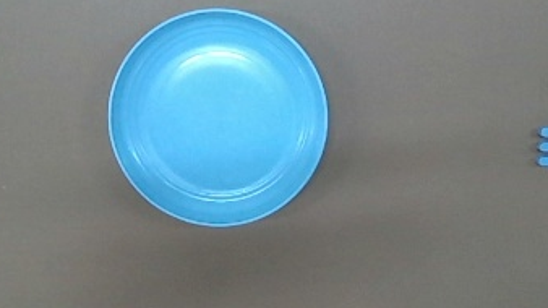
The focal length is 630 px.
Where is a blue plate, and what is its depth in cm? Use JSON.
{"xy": [218, 109], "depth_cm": 57.5}
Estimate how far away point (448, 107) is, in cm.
58.2
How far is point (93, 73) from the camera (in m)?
0.58
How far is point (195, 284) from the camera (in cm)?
60.6
